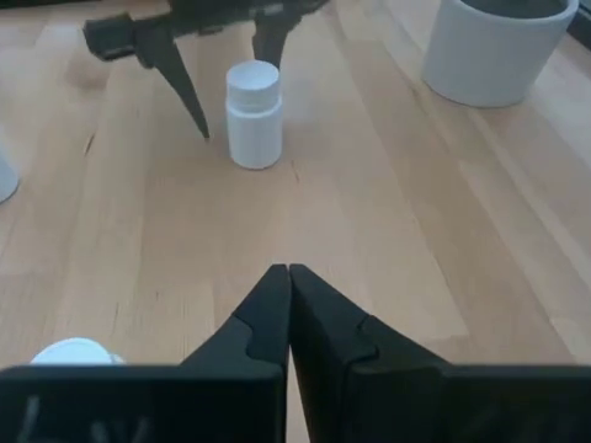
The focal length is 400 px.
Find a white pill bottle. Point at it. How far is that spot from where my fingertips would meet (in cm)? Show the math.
Where the fingertips would meet: at (291, 289), depth ~ 10.9 cm
White pill bottle: at (255, 116), depth ~ 26.7 cm
Forward = object depth - fingertip depth = 26.7 - 10.9 = 15.8 cm
Right of the fingertips ~ -0.9 cm
Down from the fingertips ~ -8.9 cm
Total distance = sqrt(forward**2 + right**2 + down**2) = sqrt(15.8**2 + (-0.9)**2 + (-8.9)**2) = 18.2 cm
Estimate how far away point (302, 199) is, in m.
0.28
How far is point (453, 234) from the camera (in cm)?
26.0
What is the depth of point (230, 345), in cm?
6.3
